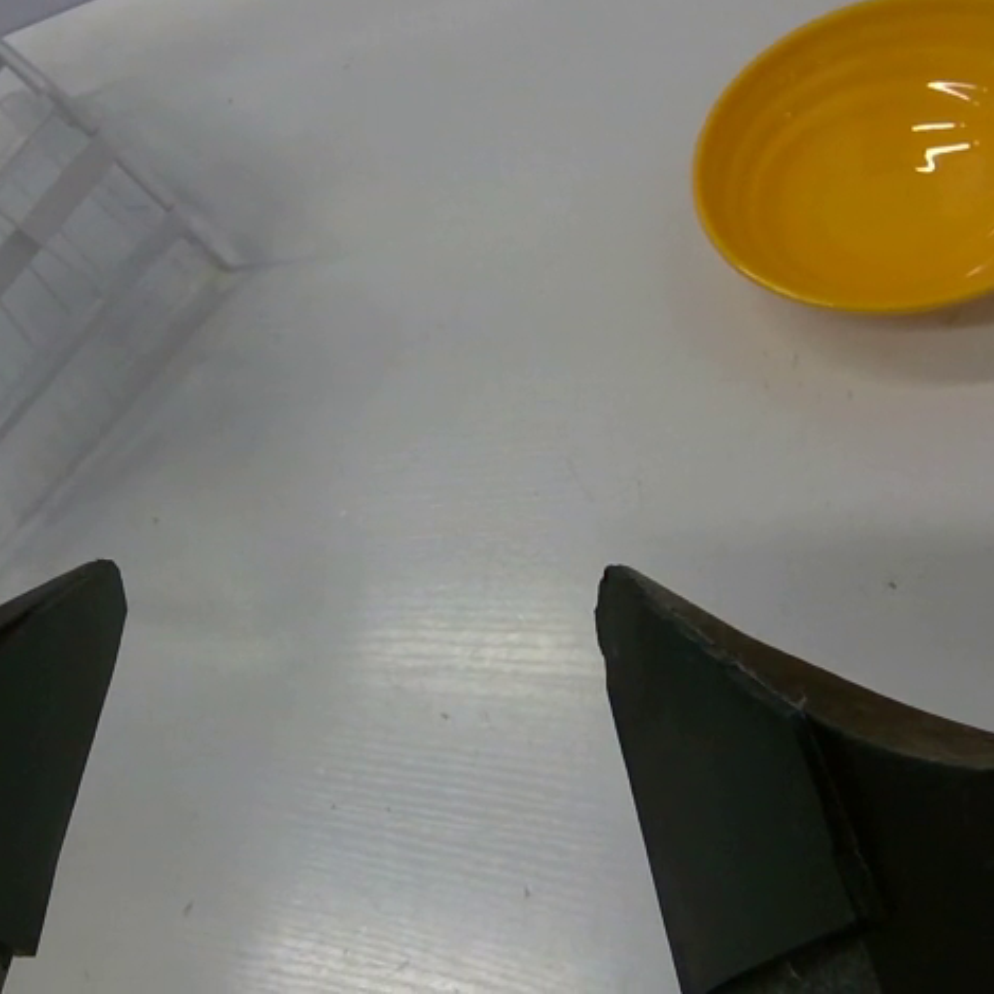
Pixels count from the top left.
**Which side edge of the frame is the dish rack @ (1,263) farthest from: right or left?**
Right

**If the camera rolled a full turn around its lens axis, which side of the image would the dish rack @ (1,263) be on, left or right?**
Left

